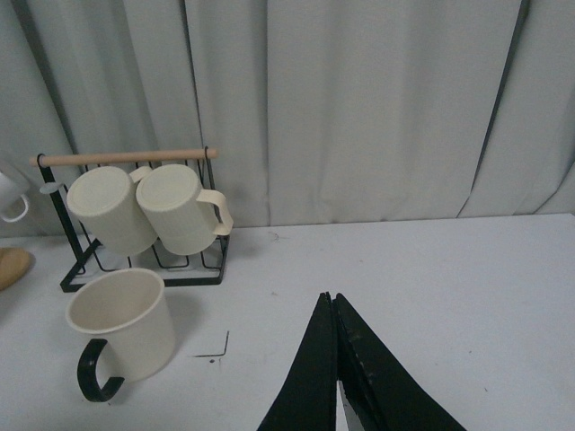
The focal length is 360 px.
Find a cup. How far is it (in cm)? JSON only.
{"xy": [120, 312], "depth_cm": 41.4}
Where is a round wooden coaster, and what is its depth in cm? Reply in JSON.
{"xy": [14, 259], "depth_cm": 55.9}
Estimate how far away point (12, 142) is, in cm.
51.2
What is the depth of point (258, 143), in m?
0.530
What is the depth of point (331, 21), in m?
0.439
